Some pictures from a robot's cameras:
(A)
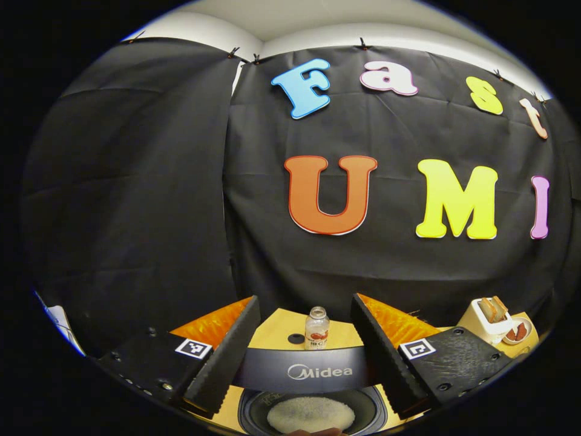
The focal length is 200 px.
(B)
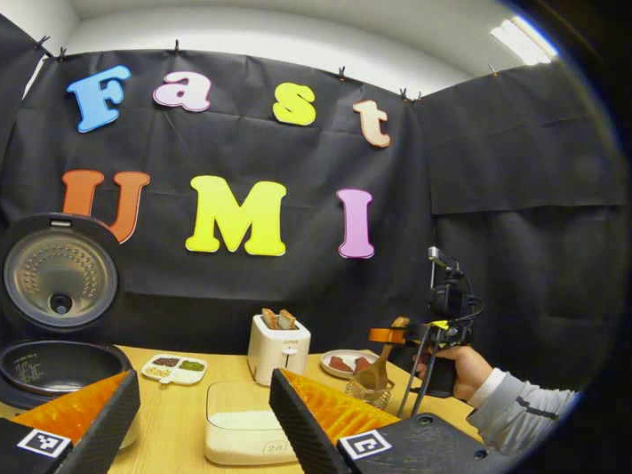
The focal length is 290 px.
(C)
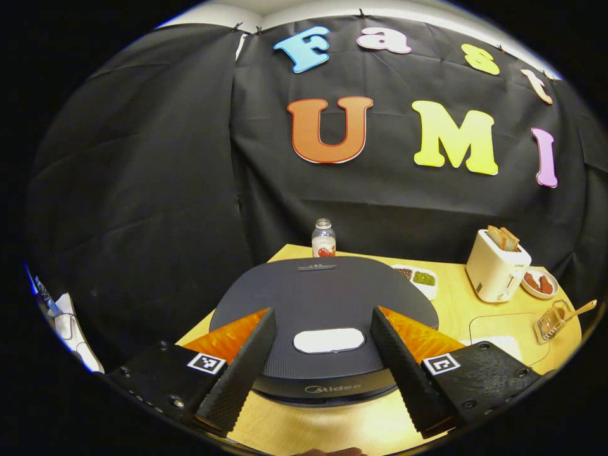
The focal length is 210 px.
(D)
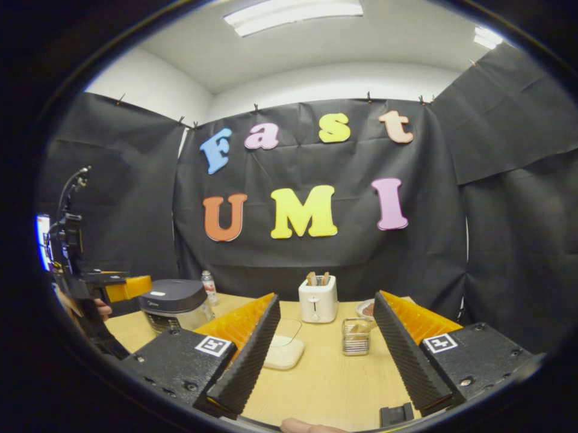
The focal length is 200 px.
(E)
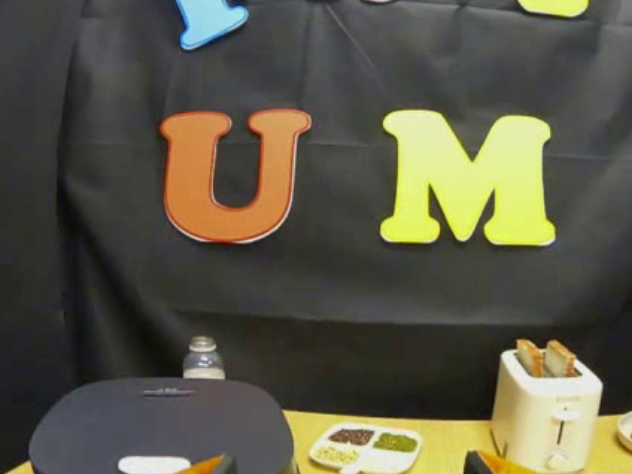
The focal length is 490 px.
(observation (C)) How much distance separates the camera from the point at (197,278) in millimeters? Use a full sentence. The point at (197,278) appears at a camera distance of 721 millimeters.
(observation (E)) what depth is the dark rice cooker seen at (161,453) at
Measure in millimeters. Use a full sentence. The estimated depth of the dark rice cooker seen at (161,453) from the camera is 302 millimeters.
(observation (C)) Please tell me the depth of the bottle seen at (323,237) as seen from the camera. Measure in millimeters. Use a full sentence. Judging by eye, the bottle seen at (323,237) is 500 millimeters from the camera.
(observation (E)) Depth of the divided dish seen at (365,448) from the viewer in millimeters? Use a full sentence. Relative to the camera, the divided dish seen at (365,448) sits at a depth of 618 millimeters.
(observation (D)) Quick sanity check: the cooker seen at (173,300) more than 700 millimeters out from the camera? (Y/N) N
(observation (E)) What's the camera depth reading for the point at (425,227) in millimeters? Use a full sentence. The camera sees the point at (425,227) at a depth of 859 millimeters.
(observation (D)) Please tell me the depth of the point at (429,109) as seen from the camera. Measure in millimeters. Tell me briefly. The depth of the point at (429,109) is 939 millimeters.
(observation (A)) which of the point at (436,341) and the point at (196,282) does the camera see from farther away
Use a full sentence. Comparing how far the point at (436,341) and the point at (196,282) are from the camera, the farther is the point at (196,282).
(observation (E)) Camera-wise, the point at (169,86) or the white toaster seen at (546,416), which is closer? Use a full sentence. Comparing the point at (169,86) with the white toaster seen at (546,416), the nearer to the camera is the white toaster seen at (546,416).
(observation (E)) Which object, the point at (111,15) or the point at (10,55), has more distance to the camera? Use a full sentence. Of the point at (111,15) and the point at (10,55), the camera is farther from the point at (111,15).
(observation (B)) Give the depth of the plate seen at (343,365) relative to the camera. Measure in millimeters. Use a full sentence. The camera depth at the plate seen at (343,365) is 704 millimeters.
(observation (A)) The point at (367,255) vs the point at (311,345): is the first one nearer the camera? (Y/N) N
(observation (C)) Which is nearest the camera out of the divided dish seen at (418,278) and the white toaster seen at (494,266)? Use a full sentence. Out of the divided dish seen at (418,278) and the white toaster seen at (494,266), closest to the camera is the white toaster.
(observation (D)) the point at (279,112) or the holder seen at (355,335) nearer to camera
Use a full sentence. Between the point at (279,112) and the holder seen at (355,335), the one more in the foreground is the holder seen at (355,335).
